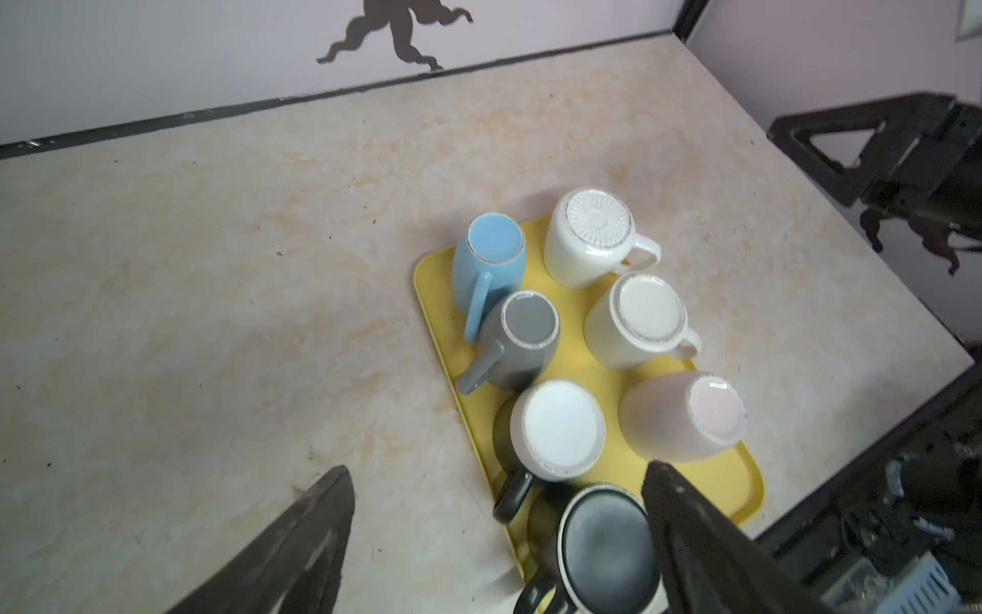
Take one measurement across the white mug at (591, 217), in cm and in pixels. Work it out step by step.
Actual size ≈ 9.4 cm
Edge pixels: (583, 187), (607, 273)
Size in the image = √((607 - 583)² + (273 - 187)²) = 89 px
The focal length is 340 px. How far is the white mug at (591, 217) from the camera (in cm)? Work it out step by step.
Depth = focal length · actual size / size in the image = 340 · 9.4 / 89 = 35.9 cm
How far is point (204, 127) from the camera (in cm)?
46.9
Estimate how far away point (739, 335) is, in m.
0.44
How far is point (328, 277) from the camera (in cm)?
40.4
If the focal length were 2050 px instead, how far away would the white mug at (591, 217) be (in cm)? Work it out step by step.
Depth = focal length · actual size / size in the image = 2050 · 9.4 / 89 = 216.5 cm
